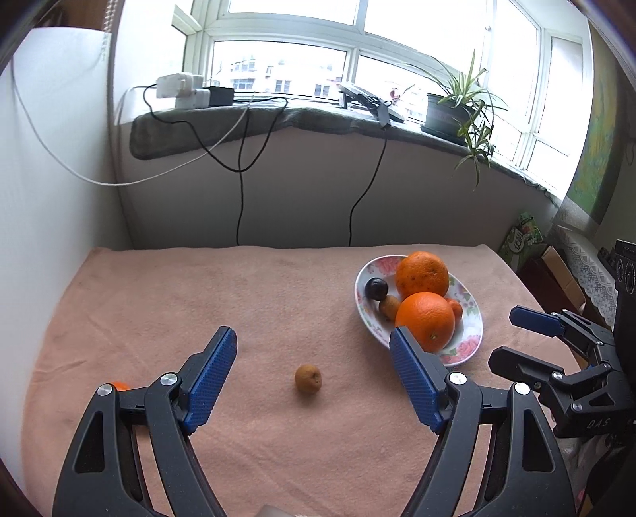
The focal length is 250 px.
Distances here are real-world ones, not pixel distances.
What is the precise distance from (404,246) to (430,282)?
165mm

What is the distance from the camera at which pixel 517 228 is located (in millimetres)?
667

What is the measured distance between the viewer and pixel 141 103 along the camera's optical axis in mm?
332

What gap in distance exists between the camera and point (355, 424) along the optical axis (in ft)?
0.60

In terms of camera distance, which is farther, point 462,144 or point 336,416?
point 462,144

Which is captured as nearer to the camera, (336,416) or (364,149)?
(336,416)

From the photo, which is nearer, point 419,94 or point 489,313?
point 489,313

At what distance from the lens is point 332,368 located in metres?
0.23

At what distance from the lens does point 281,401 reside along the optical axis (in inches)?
7.71

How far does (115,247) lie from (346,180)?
0.50 metres

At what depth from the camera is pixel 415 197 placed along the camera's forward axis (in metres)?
0.53

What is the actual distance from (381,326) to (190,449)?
244 mm

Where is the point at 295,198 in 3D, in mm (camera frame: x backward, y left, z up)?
(-465, 34, 129)

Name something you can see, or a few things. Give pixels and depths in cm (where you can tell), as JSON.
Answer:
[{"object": "loose brown fruit", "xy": [308, 379], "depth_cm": 19.8}, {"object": "windowsill", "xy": [282, 121], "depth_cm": 36.6}, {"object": "small orange fruit", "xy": [119, 386]}, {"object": "small brown fruit", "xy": [388, 306], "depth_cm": 27.0}, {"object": "floral plate", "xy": [471, 336], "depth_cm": 24.5}]

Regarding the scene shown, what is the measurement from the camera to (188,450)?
0.04 meters

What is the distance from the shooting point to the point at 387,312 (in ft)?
0.89

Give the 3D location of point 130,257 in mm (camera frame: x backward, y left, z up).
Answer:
(-301, 282, 11)

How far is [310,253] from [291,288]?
81 mm
